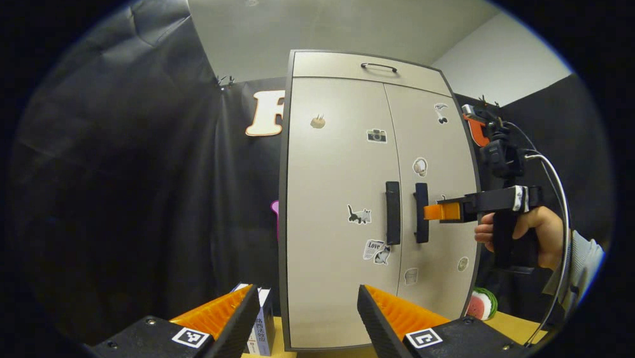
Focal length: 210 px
Distance from camera: which is greater, the point at (281,334) or the point at (400,197)?
(A) the point at (400,197) (B) the point at (281,334)
Answer: (B) the point at (281,334)
Okay, how far behind the point at (332,312) does the point at (181,274) sit?
(A) 39.8 cm (B) 8.4 cm (C) 18.2 cm
Answer: (C) 18.2 cm
depth from camera for the point at (352,193)
(A) 403.4 cm (B) 89.1 cm (C) 189.6 cm (D) 41.9 cm
Answer: (D) 41.9 cm
Quick check: how far is the point at (448,277) from the point at (332,312)?
(A) 50.6 cm (B) 31.0 cm (C) 11.7 cm (D) 19.0 cm
Answer: (B) 31.0 cm
Give me the depth of the point at (283,251).
(A) 38.3 cm (B) 65.6 cm (C) 22.4 cm
Answer: (A) 38.3 cm
For the log: distance between the point at (281,334) and the point at (181,274)?
(A) 85.1 cm (B) 44.2 cm (C) 23.0 cm (D) 12.0 cm
Answer: (B) 44.2 cm
